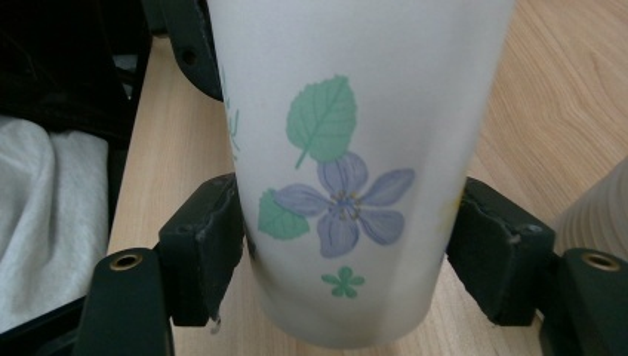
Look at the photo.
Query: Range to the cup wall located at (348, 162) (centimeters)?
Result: It's 5.9 cm away.
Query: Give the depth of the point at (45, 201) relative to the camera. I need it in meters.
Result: I'd estimate 0.221 m.
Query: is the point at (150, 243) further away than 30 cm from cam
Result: No.
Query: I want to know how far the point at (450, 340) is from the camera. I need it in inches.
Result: The point at (450, 340) sits about 5.9 in away.
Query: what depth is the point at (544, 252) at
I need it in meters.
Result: It's 0.066 m away.
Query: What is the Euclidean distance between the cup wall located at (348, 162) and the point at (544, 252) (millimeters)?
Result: Roughly 46 mm in a straight line.
